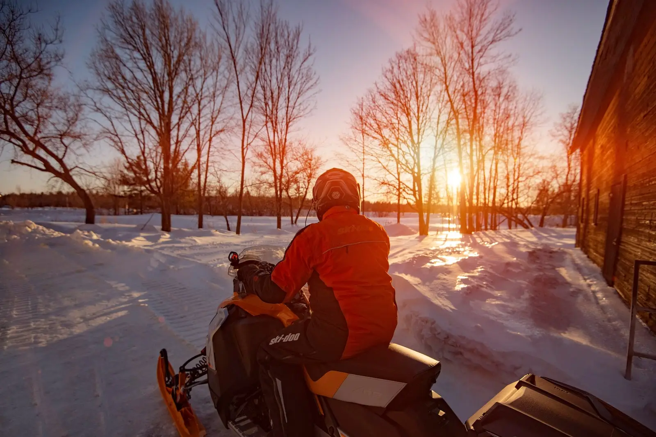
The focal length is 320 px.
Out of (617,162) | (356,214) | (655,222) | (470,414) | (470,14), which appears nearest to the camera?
(356,214)

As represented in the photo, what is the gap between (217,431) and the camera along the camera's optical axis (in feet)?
8.34

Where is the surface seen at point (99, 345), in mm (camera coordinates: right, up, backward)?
(-2722, -1516, -3799)

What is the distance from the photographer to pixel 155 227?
16.2 m

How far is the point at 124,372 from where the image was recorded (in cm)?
328

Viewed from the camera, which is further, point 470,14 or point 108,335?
point 470,14

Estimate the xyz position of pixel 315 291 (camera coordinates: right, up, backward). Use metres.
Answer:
(-0.07, -0.42, -1.85)

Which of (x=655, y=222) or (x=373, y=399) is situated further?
(x=655, y=222)

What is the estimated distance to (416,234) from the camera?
20.5 m

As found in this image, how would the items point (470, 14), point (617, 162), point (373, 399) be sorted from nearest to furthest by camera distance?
point (373, 399)
point (617, 162)
point (470, 14)

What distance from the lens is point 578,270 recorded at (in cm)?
711

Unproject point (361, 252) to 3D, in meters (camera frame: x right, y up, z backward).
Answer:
(0.19, -0.19, -1.79)

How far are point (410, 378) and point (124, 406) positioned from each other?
265cm

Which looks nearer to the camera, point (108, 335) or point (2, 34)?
point (108, 335)

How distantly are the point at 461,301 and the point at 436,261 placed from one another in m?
2.14

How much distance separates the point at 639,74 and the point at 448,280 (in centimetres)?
435

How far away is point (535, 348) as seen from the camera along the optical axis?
10.8 ft

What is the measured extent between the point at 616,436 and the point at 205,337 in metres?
4.10

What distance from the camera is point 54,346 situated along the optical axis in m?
3.71

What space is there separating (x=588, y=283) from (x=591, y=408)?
20.2 feet

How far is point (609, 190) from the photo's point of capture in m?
6.65

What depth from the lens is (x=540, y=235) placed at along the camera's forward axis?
58.9 feet

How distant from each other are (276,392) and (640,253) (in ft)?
18.3
